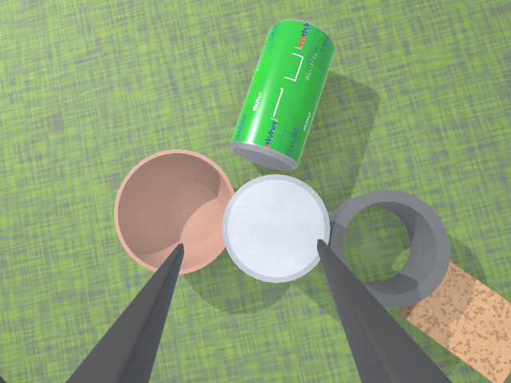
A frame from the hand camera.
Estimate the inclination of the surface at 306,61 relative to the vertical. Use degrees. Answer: Approx. 67°
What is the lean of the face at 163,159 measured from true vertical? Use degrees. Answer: Approx. 7°
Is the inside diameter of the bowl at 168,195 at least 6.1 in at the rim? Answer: No
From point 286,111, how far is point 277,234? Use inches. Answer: Approx. 4.5 in
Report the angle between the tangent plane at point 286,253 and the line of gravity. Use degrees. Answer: Approx. 90°
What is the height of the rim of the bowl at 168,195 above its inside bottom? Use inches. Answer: Approx. 1.8 in
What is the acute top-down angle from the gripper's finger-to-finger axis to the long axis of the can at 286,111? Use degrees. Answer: Approx. 70°
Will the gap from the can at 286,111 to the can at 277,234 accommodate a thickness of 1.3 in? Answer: No
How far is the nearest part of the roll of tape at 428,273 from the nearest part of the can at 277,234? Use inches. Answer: Approx. 0.6 in
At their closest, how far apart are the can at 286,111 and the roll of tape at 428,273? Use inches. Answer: Approx. 2.1 in
